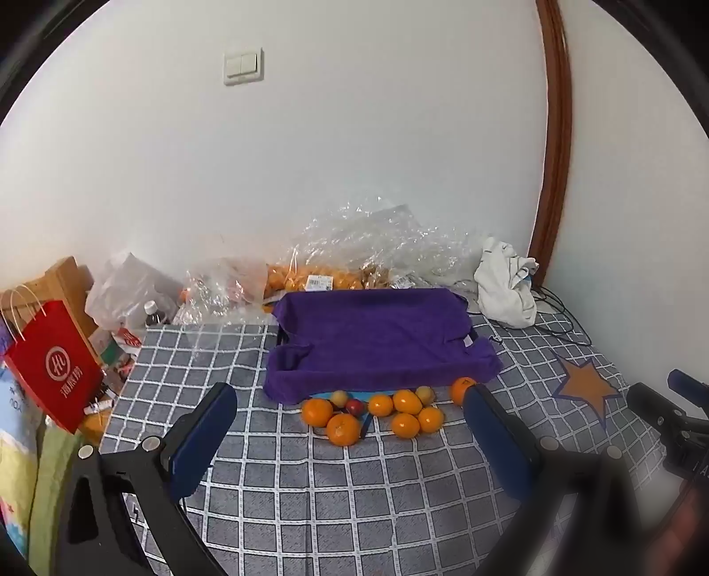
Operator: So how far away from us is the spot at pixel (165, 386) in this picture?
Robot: The spot at pixel (165, 386) sits about 35.1 cm away.
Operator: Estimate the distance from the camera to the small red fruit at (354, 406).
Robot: The depth is 33.6 cm.
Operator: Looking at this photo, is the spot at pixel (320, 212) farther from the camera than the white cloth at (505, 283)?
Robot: yep
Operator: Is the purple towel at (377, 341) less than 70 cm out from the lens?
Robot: yep
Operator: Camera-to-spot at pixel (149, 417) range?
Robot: The depth is 29.6 cm.
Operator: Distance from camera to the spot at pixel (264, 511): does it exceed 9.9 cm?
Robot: yep
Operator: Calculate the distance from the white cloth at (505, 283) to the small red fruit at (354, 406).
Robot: The distance is about 38.4 cm.
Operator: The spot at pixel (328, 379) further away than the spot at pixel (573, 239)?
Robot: nope
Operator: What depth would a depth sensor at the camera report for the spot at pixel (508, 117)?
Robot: About 48.1 cm.
